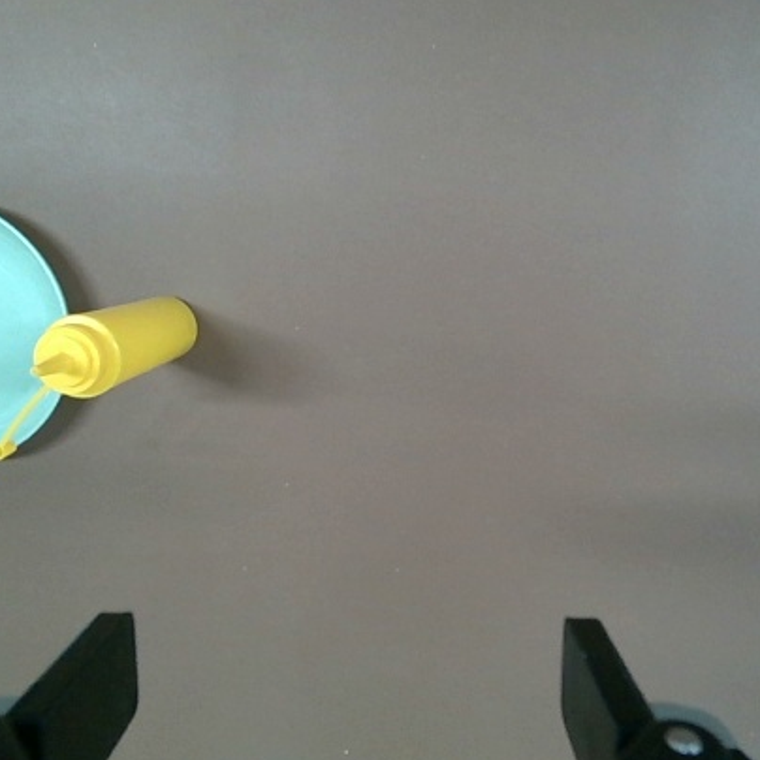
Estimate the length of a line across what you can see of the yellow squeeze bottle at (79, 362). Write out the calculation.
Physical size: about 4.8 cm
Endpoints: (56, 321), (99, 396)
Apparent size = sqrt((99 - 56)^2 + (396 - 321)^2) = 86 px
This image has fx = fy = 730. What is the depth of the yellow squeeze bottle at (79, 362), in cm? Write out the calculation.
Distance = focal length * physical size / apparent size = 730 * 4.8 / 86 = 40.7 cm
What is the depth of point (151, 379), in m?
0.556
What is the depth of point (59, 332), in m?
0.399
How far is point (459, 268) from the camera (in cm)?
52.0
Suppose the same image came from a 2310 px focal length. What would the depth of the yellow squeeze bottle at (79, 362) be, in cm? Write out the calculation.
Distance = focal length * physical size / apparent size = 2310 * 4.8 / 86 = 128.9 cm
